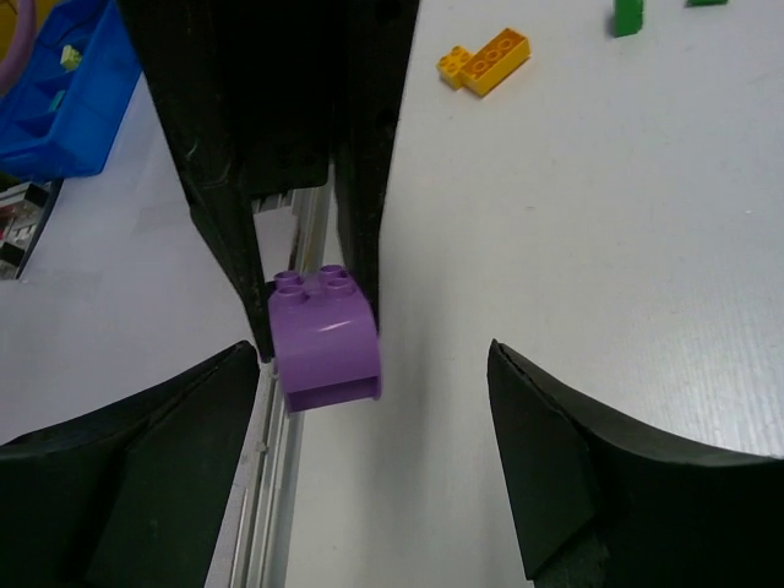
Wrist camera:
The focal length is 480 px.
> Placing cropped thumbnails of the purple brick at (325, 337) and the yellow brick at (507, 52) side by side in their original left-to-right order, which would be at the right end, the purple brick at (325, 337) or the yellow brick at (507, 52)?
The yellow brick
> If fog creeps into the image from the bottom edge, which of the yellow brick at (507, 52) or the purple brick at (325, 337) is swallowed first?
The purple brick
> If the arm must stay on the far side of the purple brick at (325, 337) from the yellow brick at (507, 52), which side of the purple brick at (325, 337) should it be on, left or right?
Left
